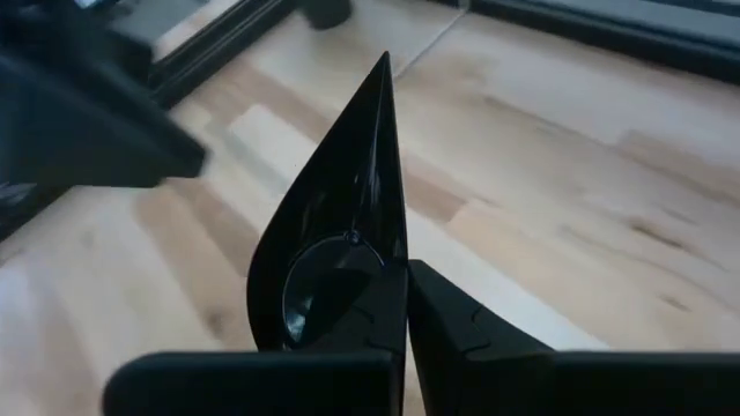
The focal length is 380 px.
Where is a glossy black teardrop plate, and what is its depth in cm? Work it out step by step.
Position in the image: (332, 242)
Endpoints: (295, 181), (406, 258)
Apparent size = sqrt((406 - 295)^2 + (258 - 181)^2) = 135 px
Actual size: about 4.0 cm
Depth = focal length * actual size / apparent size = 380 * 4.0 / 135 = 11.3 cm
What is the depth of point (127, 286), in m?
0.33
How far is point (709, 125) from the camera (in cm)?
27.0
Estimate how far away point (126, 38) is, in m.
0.19
